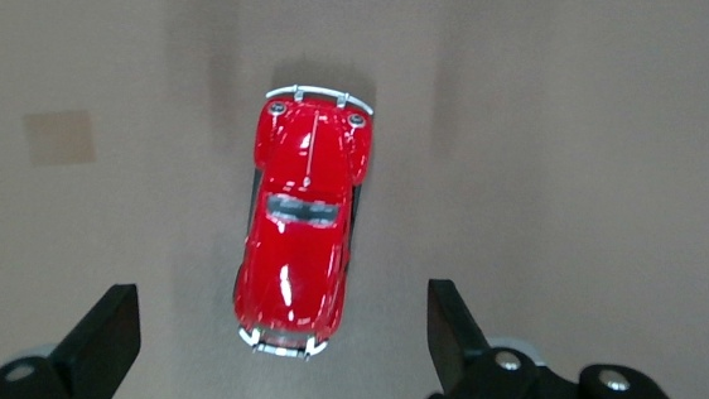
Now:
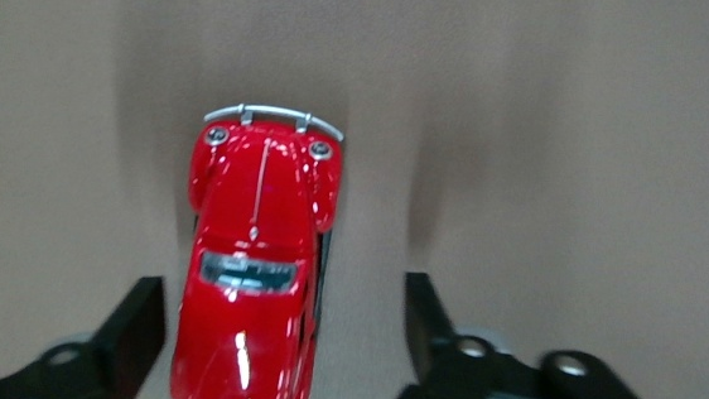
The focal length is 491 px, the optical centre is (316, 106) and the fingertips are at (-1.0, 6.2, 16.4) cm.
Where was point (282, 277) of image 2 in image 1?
[327, 215]
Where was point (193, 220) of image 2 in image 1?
[253, 172]
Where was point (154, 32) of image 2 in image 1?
[214, 27]
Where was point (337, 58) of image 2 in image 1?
[369, 50]
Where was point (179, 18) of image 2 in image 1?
[235, 17]
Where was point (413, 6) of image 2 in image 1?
[428, 11]
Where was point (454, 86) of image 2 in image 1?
[459, 73]
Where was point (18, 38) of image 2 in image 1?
[109, 31]
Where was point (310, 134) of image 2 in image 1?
[348, 109]
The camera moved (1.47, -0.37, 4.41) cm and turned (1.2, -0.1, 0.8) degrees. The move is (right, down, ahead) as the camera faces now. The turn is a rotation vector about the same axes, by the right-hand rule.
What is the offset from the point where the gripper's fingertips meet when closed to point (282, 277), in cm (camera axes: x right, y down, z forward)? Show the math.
In image 1: (327, 215)
Lens distortion: small
Without the rotation = (327, 215) rotated by (-1.2, 0.1, -0.8) degrees = (330, 226)
Parallax in y = 226 - 277 = -51 px
Pixels from centre = 226 - 106 = 120 px
Depth = (focal length * move down - pixels from centre * move ahead) / parallax = (491 * (-0.37) - 120 * 4.41) / (-51) = (-181.67 - 529.2) / (-51) = -710.87 / (-51) = 13.9 cm
Right of the camera = (x - centre x) * depth / focal length = (282 - 316) * 13.9 / 491 = -1.0 cm
Down from the camera = (y - centre y) * depth / focal length = (277 - 106) * 13.9 / 491 = 4.8 cm
Offset = (right, down, depth) - fingertips = (-1.0, 4.8, 13.9) - (-1.0, 6.2, 16.4) = (0.0, -1.4, -2.5) cm
Is that point where the fingertips would close? maybe
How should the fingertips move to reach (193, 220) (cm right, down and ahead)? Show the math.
In image 1: (253, 172)
Lens distortion: small
Without the rotation = (253, 172) rotated by (-1.2, 0.1, -0.8) degrees = (255, 183)
Parallax in x = 255 - 193 = 62 px
Pixels from centre = 255 - 316 = -61 px
Depth = (focal length * move right - pixels from centre * move ahead) / parallax = (491 * 1.47 - (-61) * 4.41) / 62 = (721.77 - (-269.01)) / 62 = 990.78 / 62 = 16.0 cm
Right of the camera = (x - centre x) * depth / focal length = (193 - 316) * 16.0 / 491 = -4.0 cm
Down from the camera = (y - centre y) * depth / focal length = (220 - 106) * 16.0 / 491 = 3.7 cm
Offset = (right, down, depth) - fingertips = (-4.0, 3.7, 16.0) - (-1.0, 6.2, 16.4) = (-3.0, -2.5, -0.4) cm
Is that point where the fingertips would close? no
